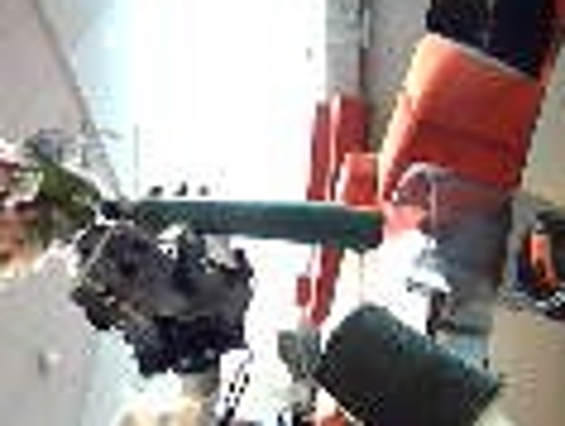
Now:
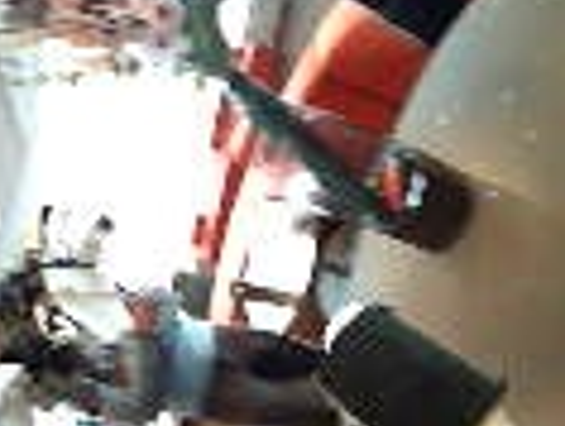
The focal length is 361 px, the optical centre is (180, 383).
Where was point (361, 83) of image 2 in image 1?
[466, 127]
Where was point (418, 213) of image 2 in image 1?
out of view
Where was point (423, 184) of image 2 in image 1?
out of view
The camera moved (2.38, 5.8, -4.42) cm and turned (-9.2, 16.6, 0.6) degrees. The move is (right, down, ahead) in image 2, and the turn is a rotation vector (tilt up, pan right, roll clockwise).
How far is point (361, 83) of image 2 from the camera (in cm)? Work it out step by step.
In image 1: (466, 127)
Lens distortion: too large to triangulate
Estimated depth ~ 103.1 cm
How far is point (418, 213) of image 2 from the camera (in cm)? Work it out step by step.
In image 1: out of view, so can't triangulate
Estimated depth ~ 33.5 cm
